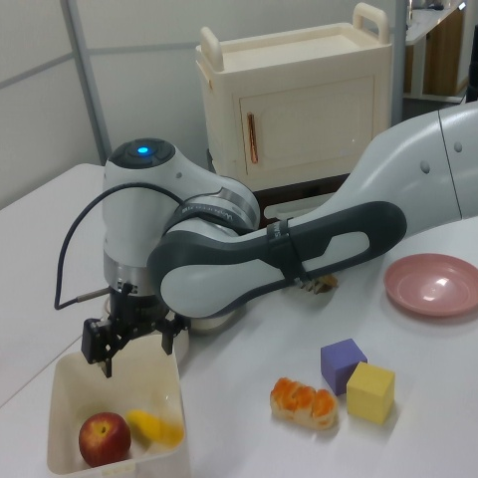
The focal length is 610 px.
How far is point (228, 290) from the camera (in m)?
0.586
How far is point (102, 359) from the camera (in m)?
0.804
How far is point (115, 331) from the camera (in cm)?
78.2
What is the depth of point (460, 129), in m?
0.552
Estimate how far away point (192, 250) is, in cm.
58.0
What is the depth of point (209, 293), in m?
0.585
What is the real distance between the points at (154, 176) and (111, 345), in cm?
27.9
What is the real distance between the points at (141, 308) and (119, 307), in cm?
3.1
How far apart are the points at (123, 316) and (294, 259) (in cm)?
28.5
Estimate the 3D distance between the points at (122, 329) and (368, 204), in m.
0.391
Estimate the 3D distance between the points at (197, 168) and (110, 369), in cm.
33.1
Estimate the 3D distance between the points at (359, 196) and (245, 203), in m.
0.152
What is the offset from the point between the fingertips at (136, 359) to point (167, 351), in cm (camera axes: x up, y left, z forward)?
1.1, -4.2, 1.1
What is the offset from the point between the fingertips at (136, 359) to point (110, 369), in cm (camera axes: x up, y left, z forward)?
-0.6, 2.9, -3.9
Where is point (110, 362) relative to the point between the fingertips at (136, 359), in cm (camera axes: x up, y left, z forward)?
0.6, 2.7, -4.8
